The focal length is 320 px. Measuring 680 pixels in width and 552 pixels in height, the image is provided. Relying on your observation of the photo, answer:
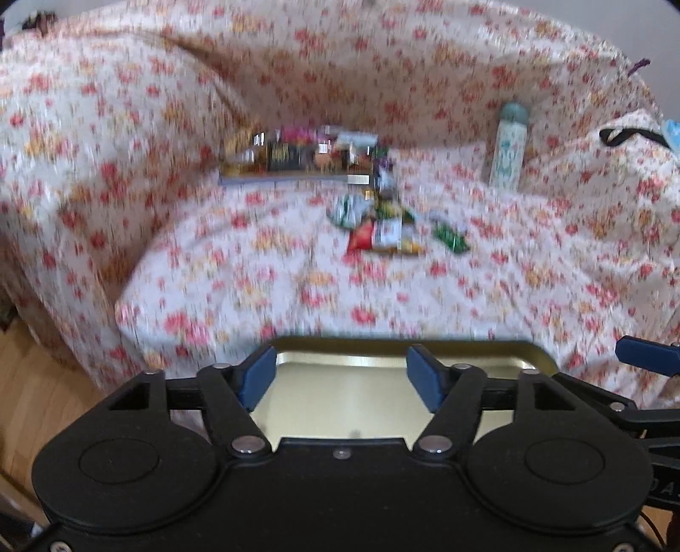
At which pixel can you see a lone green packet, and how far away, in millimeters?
(450, 238), 430 millimeters

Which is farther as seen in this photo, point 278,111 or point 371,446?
point 278,111

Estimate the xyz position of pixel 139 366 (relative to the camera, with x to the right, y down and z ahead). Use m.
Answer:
(-0.251, 0.111, 0.320)

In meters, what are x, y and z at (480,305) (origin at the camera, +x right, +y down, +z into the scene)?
(0.162, 0.034, 0.350)

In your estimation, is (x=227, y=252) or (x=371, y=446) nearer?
(x=371, y=446)

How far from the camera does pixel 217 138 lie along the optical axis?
0.547 metres

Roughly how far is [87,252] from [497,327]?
50.5 cm

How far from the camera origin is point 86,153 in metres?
0.278

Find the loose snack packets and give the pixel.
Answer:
(382,225)

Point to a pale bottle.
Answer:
[508,145]

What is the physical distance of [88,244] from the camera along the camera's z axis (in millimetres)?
309

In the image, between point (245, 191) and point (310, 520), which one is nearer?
point (310, 520)

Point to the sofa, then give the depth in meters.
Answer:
[254, 276], 0.362 meters

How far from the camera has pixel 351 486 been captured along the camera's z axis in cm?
4.9

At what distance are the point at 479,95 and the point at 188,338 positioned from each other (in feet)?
2.172

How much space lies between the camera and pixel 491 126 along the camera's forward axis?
599 millimetres

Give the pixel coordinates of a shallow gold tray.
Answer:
(488, 361)

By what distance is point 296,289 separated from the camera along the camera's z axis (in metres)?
0.352

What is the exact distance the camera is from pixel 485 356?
312 millimetres

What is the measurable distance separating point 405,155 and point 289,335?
1.737ft

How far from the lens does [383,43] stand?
46.3 cm

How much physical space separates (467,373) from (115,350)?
422mm
